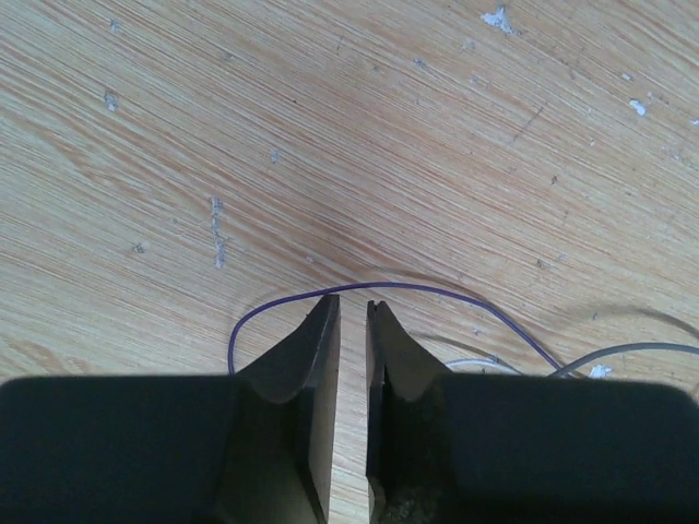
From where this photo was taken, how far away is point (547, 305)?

178 mm, roughly.

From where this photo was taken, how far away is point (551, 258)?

173 mm, roughly.

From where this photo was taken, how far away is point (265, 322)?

163 mm, roughly.

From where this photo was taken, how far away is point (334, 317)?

130 mm, roughly.

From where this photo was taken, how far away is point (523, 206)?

167 mm, roughly.

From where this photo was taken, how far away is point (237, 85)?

144 mm, roughly.

